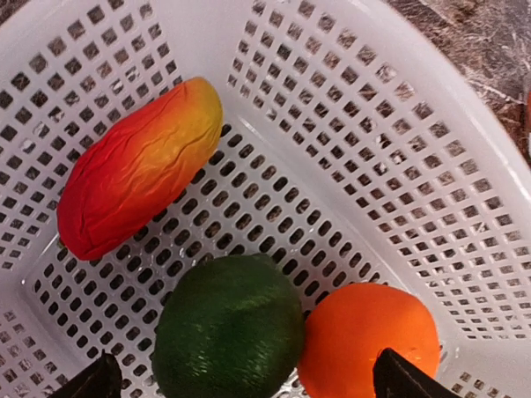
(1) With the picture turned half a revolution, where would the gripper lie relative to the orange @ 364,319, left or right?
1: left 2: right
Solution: 2
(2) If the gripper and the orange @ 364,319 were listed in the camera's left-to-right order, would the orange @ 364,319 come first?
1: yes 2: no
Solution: 2
